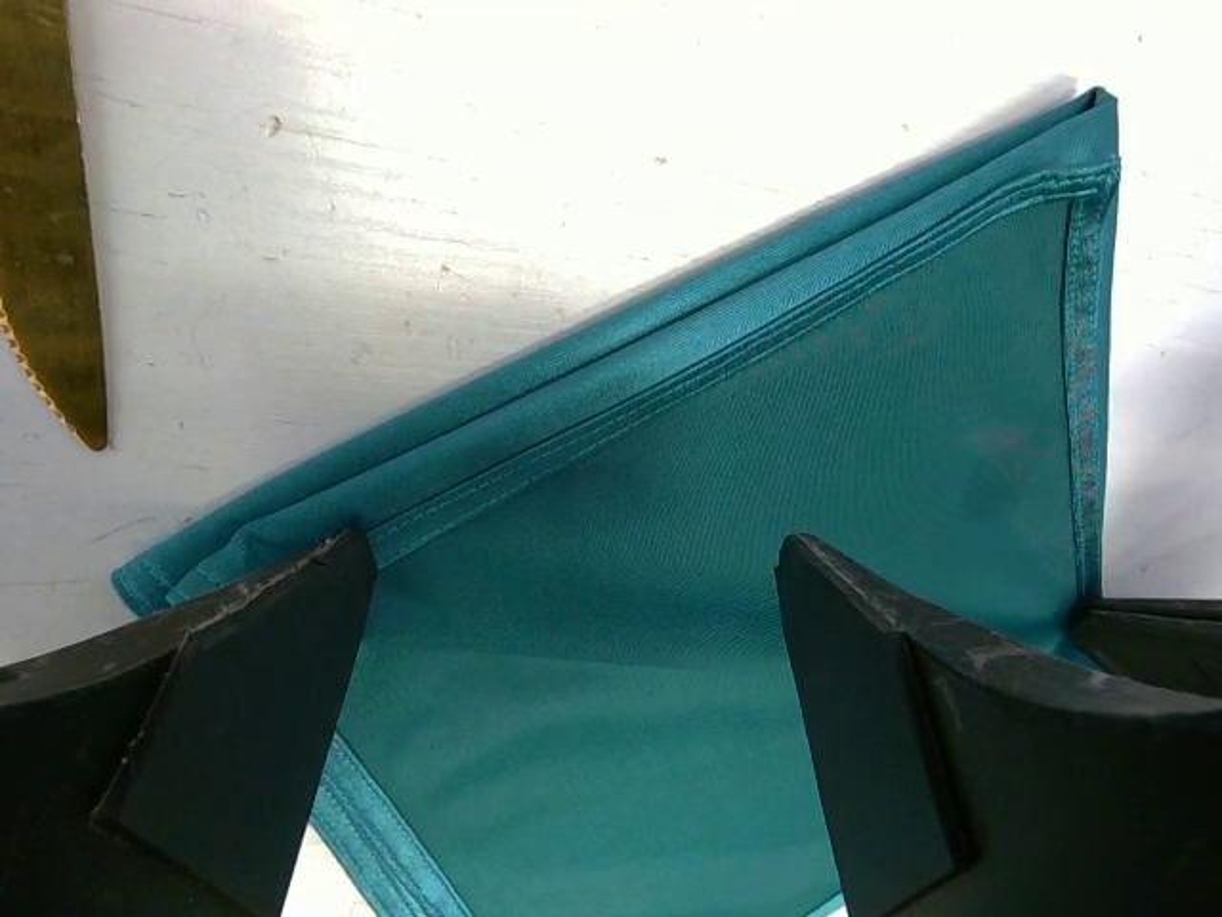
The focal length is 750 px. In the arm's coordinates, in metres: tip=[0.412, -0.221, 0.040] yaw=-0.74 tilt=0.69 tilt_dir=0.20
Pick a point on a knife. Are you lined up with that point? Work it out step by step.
Knife: pixel (48, 277)
Spot straight below the gripper: (533, 513)
Offset right in the picture ≈ -0.080 m
Offset up in the picture ≈ 0.055 m
Picture right, in the arm's axes = (cos(yaw), sin(yaw)) = (cos(-0.74), sin(-0.74)) = (0.738, -0.674)
Picture up, in the arm's axes = (-sin(yaw), cos(yaw)) = (0.674, 0.738)
Move = offset right × picture right + offset up × picture up = -0.080 × (0.738, -0.674) + 0.055 × (0.674, 0.738) = (-0.022, 0.095) m
Goal = tip + move = (0.412, -0.221) + (-0.022, 0.095) = (0.390, -0.126) m
Distance to move = √((-0.022)² + 0.095²) = 0.098 m
Lined up (within 0.02 m)? 0.098 ≥ 0.02, so no
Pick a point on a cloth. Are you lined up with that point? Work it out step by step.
Cloth: pixel (569, 740)
Spot straight below the gripper: (533, 513)
Offset right in the picture ≈ 0.009 m
Offset up in the picture ≈ -0.068 m
Picture right, in the arm's axes = (cos(yaw), sin(yaw)) = (cos(-0.74), sin(-0.74)) = (0.738, -0.674)
Picture up, in the arm's axes = (-sin(yaw), cos(yaw)) = (0.674, 0.738)
Move = offset right × picture right + offset up × picture up = 0.009 × (0.738, -0.674) + (-0.068) × (0.674, 0.738) = (-0.039, -0.056) m
Goal = tip + move = (0.412, -0.221) + (-0.039, -0.056) = (0.373, -0.277) m
Distance to move = √((-0.039)² + (-0.056)²) = 0.068 m
Lined up (within 0.02 m)? 0.068 ≥ 0.02, so no
